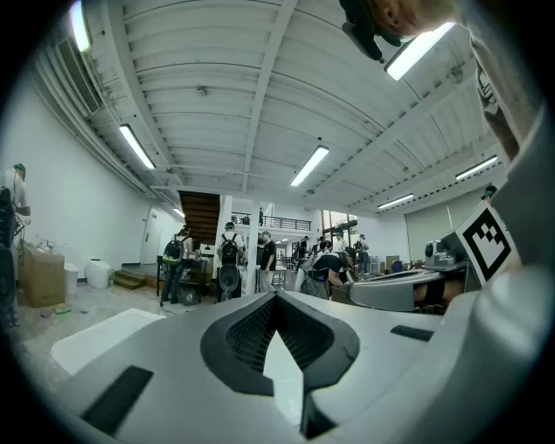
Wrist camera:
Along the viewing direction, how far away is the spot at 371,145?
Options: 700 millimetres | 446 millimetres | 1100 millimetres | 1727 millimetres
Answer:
1727 millimetres
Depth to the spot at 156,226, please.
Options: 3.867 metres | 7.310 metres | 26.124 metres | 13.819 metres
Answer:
3.867 metres
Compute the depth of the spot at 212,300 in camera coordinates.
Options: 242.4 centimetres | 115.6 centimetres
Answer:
242.4 centimetres
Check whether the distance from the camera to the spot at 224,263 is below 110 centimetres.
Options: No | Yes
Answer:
No
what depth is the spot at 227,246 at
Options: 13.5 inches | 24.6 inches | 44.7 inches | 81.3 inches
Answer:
81.3 inches
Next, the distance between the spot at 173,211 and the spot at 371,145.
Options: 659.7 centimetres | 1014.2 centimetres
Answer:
659.7 centimetres
